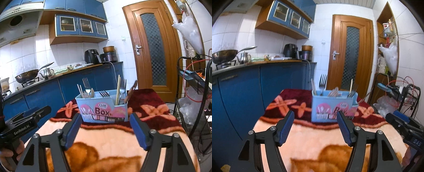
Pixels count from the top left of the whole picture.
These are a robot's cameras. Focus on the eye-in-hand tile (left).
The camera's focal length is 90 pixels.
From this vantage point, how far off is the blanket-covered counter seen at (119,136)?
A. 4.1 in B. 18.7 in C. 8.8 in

C.

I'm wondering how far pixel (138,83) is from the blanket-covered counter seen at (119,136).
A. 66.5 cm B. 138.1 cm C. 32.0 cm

B.

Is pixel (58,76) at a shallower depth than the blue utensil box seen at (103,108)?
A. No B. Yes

A.

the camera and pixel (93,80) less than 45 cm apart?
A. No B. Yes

A.

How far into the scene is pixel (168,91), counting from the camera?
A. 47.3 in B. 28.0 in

A.

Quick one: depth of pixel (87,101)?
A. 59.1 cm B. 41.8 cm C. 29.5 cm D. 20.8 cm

C.

